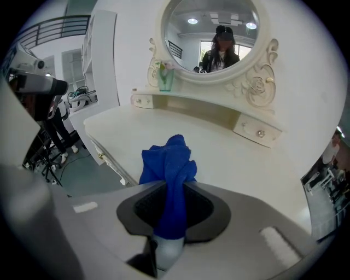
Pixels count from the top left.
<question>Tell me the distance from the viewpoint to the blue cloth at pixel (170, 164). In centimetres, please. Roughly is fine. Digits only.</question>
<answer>11</answer>
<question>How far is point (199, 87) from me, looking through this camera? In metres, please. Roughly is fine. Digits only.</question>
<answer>0.34</answer>
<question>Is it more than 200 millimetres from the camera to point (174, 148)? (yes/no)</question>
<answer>no</answer>
